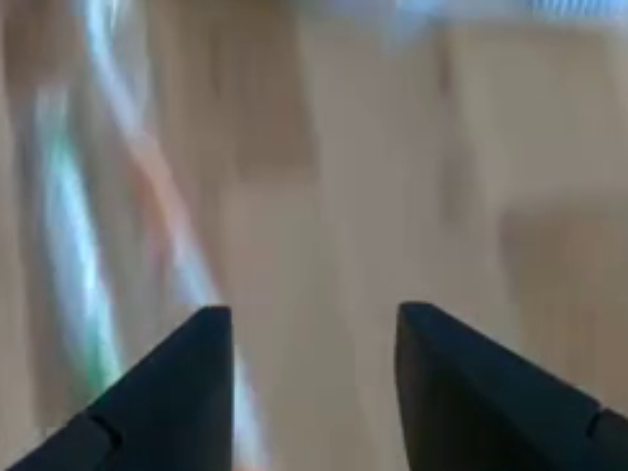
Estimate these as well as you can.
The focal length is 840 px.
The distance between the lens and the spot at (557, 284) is 23.0 centimeters.
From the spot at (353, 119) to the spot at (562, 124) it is 5.8 centimeters.
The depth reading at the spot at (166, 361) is 8.4 centimeters.
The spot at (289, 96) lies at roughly 23.8 centimeters from the camera.
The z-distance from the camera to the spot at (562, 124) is 23.7 centimeters.
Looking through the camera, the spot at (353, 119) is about 23.7 centimeters away.
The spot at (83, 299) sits 22.7 centimeters from the camera.
